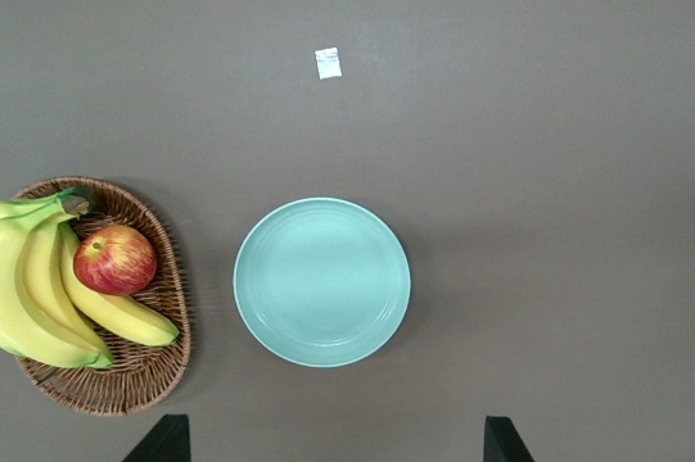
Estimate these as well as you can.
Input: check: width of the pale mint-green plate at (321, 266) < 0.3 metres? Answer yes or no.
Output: yes
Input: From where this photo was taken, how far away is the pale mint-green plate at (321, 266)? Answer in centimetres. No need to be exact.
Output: 58 centimetres
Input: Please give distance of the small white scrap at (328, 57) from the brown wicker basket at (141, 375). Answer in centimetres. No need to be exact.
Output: 43 centimetres
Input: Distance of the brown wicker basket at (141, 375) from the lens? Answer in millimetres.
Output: 591 millimetres
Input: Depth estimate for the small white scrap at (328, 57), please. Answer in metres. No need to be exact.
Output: 0.53 metres
